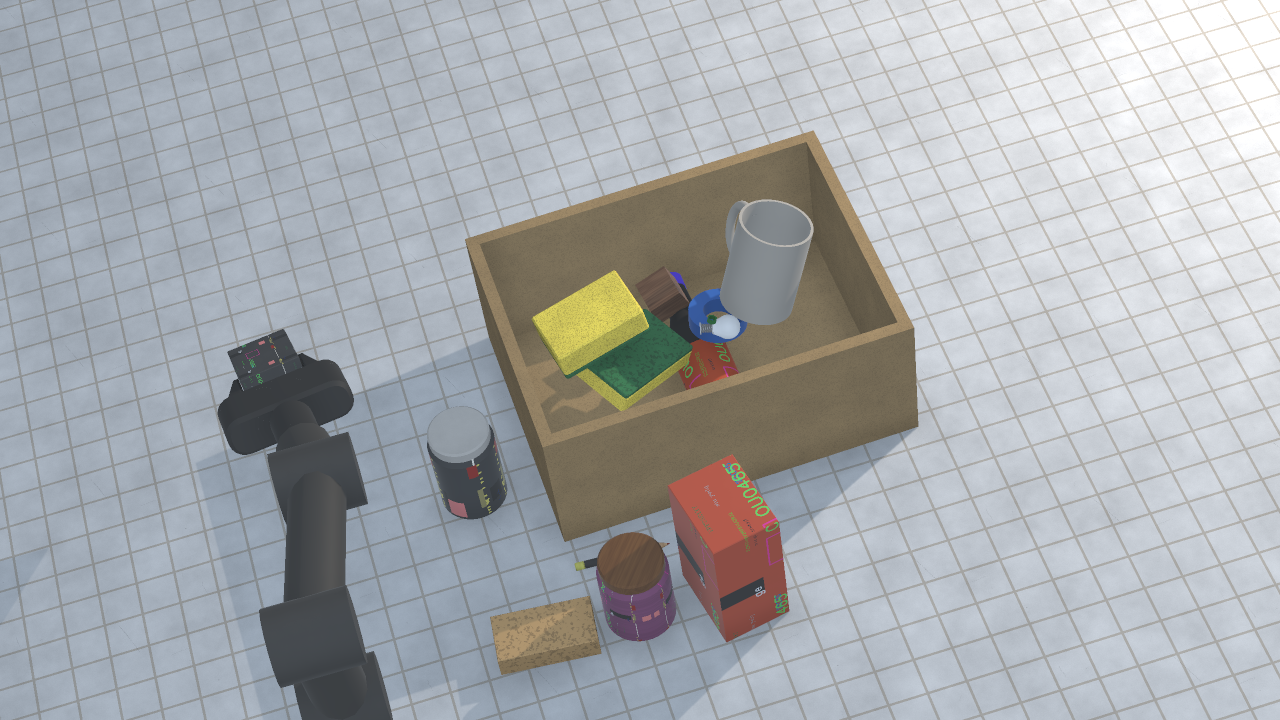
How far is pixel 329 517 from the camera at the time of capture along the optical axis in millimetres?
2418

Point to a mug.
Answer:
(764, 260)

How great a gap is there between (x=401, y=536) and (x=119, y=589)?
1.004ft

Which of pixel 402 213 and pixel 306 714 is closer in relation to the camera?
pixel 306 714

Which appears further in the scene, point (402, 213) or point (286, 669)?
point (402, 213)

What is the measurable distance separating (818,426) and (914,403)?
0.356ft

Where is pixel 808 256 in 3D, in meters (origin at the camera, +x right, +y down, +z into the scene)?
(0.191, -0.117, 2.975)

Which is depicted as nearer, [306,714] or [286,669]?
[286,669]

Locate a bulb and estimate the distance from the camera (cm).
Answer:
[722, 327], 279.6 cm

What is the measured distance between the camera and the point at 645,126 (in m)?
3.13

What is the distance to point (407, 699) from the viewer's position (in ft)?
8.77

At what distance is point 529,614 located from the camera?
8.817 feet

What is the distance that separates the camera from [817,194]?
2.89 meters

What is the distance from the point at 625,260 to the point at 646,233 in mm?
43

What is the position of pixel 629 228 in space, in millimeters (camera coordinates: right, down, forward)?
(-12, -144, 2873)

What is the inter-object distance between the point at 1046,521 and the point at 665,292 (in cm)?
48.2

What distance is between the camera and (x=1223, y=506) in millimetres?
2710

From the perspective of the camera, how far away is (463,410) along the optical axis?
274.5 cm

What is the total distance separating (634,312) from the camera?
2.74 m
